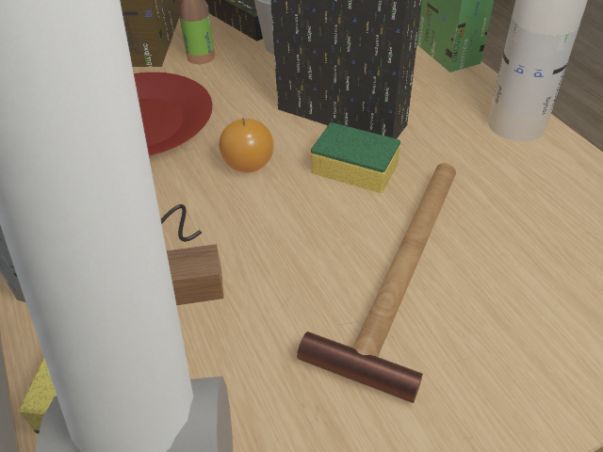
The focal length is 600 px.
Can you estimate how far the sponge @ x=355, y=157 is from the hammer @ x=384, y=309?
(1) 11.4 centimeters
(2) 20.9 centimeters
(2)
At what distance from the camera does the hammer @ x=384, y=309 appear?
(1) 56.5 centimeters
(2) 38.1 centimeters
(1)
How far would I have to move to get from the point at x=112, y=239 to the point at x=419, y=348 in a straight line?
(1) 38.6 centimeters
(2) 63.6 centimeters
(1)
Depth of the sponge @ x=355, y=157 from the viewer?
(1) 101.7 centimeters
(2) 70.1 centimeters
(2)
